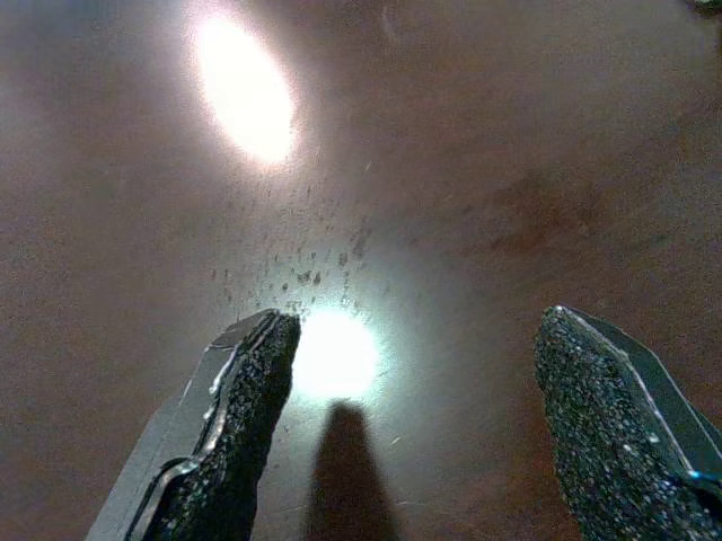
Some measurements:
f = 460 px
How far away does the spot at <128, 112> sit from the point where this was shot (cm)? around 24.8 cm
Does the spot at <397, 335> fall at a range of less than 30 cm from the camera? yep
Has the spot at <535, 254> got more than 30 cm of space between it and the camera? nope
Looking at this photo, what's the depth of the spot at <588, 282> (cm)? around 13.9 cm
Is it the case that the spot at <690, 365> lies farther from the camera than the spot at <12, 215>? nope
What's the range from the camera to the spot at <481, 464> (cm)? around 11.9 cm
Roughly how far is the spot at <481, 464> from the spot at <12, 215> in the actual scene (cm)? around 23.6 cm
